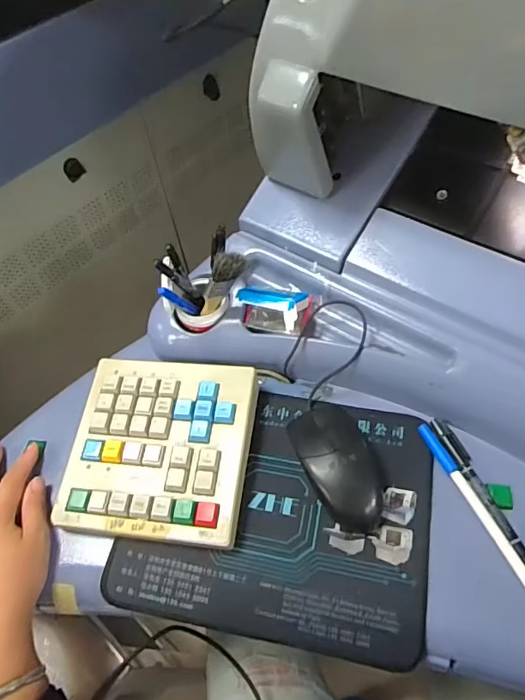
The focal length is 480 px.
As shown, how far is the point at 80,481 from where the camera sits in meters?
0.428

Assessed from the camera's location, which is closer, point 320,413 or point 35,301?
point 320,413

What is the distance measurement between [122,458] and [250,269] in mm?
226

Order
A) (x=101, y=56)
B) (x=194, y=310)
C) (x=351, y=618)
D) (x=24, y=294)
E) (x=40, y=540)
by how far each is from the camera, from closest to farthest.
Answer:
(x=351, y=618) → (x=40, y=540) → (x=194, y=310) → (x=101, y=56) → (x=24, y=294)

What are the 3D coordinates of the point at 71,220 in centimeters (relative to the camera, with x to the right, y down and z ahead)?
(-35.0, -23.8, 88.8)

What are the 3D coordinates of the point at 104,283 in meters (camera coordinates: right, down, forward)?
(-0.328, -0.138, 1.004)

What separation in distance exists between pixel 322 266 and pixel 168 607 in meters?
0.329

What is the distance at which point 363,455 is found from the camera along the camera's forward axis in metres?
0.406

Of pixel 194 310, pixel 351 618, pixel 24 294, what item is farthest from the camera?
pixel 24 294

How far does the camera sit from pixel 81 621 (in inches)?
19.67

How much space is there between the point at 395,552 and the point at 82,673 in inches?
13.55

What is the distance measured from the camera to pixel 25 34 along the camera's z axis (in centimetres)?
68.0

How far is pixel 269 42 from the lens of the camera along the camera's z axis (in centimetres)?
38.0

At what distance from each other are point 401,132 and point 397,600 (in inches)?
16.18

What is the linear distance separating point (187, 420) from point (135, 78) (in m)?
0.691

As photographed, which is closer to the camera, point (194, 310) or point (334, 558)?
point (334, 558)

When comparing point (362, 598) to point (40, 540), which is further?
point (40, 540)

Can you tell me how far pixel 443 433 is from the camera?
1.434 feet

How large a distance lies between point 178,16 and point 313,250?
0.614 metres

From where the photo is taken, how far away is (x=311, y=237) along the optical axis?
48.6 centimetres

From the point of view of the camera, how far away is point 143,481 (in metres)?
0.416

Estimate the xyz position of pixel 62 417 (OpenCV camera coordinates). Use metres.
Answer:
(-0.209, 0.070, 0.506)

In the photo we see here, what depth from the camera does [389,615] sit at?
1.204 feet
